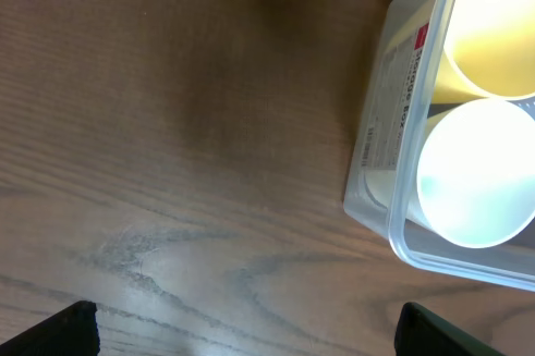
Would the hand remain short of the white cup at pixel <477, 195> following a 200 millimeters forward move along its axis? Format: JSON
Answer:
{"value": false}
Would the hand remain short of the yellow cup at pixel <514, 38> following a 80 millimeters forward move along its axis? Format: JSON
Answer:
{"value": true}
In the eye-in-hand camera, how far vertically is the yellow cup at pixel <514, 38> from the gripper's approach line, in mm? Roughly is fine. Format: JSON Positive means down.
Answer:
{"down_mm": -67}
